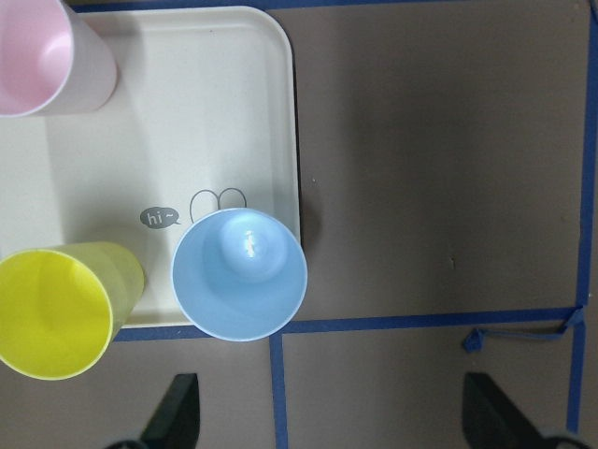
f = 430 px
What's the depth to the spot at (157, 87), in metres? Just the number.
0.289

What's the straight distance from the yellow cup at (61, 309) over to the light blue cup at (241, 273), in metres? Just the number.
0.117

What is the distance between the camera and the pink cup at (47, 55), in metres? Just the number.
0.272

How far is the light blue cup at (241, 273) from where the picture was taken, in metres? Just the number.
0.300

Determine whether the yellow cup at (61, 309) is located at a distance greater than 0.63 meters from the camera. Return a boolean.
false

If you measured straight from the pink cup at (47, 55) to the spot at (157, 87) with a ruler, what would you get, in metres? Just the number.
0.068

